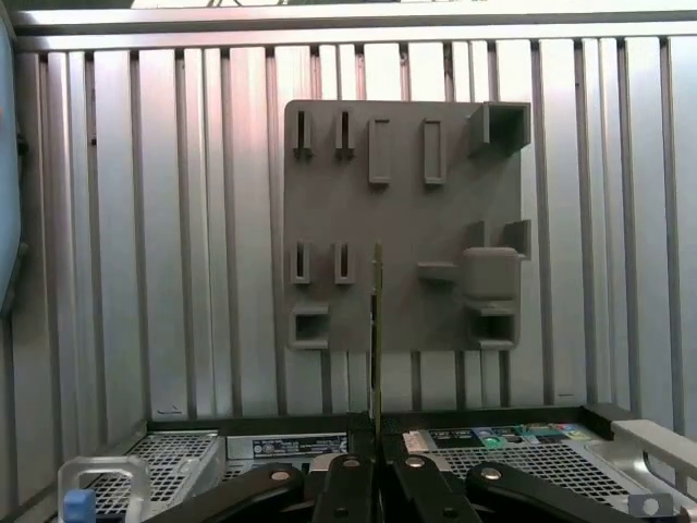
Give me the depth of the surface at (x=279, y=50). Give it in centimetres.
The surface at (x=279, y=50) sits about 38.0 centimeters away.

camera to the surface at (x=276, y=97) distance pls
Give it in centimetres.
Somewhere near 38.2 centimeters.

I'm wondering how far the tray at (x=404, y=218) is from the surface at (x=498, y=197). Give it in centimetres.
Around 8.4 centimeters, point to point.

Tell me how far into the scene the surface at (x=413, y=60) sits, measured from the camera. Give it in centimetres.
Approximately 38.2 centimeters.

